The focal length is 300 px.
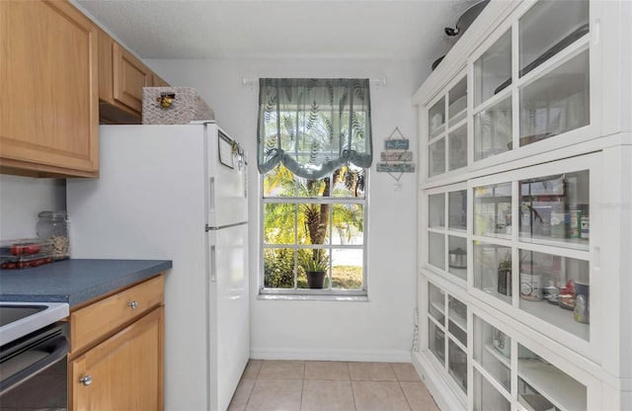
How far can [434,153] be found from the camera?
221 cm

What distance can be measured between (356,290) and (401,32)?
195cm

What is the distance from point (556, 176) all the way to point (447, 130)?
93 centimetres

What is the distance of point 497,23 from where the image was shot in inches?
50.7

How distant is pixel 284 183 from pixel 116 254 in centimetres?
129

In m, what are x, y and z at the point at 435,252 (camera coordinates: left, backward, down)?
(-0.87, -2.20, 0.34)

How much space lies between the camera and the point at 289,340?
2412 mm

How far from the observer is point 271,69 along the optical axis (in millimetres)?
2400

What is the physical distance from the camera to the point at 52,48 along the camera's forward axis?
4.28ft

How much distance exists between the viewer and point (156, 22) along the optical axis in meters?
1.93

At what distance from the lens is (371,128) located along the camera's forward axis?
238 centimetres

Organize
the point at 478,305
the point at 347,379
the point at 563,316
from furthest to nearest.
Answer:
the point at 347,379, the point at 478,305, the point at 563,316

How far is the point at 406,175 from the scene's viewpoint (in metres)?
2.40

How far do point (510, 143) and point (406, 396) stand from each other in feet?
5.45

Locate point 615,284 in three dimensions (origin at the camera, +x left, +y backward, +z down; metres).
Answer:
(-0.80, -0.81, 0.21)

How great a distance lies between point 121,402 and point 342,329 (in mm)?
1532

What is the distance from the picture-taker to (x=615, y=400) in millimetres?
808

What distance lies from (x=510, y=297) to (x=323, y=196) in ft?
4.99

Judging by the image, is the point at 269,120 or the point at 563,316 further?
the point at 269,120

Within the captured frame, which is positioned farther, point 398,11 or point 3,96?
point 398,11

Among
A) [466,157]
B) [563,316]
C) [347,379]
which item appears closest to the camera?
[563,316]

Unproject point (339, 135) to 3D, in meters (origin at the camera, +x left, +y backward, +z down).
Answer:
(-0.18, -2.33, -0.54)
